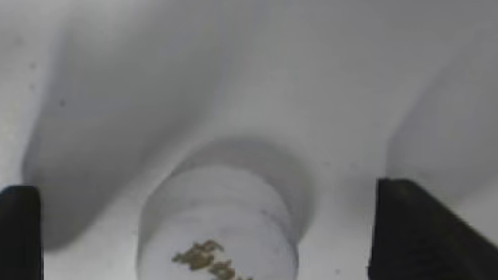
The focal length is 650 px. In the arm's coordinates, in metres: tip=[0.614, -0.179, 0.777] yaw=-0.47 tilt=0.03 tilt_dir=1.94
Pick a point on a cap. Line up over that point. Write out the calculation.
Cap: at (219, 251)
Going straight down, the gripper lands at: (210, 232)
Offset right in the picture ≈ 0.001 m
Offset up in the picture ≈ 0.006 m, ignoring height (the point only appears below the landing spot because of the viewpoint)
Picture right, in the arm's axes = (cos(yaw), sin(yaw)) = (cos(-0.47), sin(-0.47)) = (0.892, -0.453)
Picture up, in the arm's axes = (-sin(yaw), cos(yaw)) = (0.453, 0.892)
Move = offset right * picture right + offset up * picture up = 0.001 * (0.892, -0.453) + 0.006 * (0.453, 0.892) = (0.004, 0.005) m
Target = tip + move = (0.614, -0.179) + (0.004, 0.005) = (0.618, -0.174) m
Distance to move = sqrt(0.004^2 + 0.005^2) = 0.006 m
Lined up to begin with (within 0.02 m)? 0.006 < 0.02, so yes
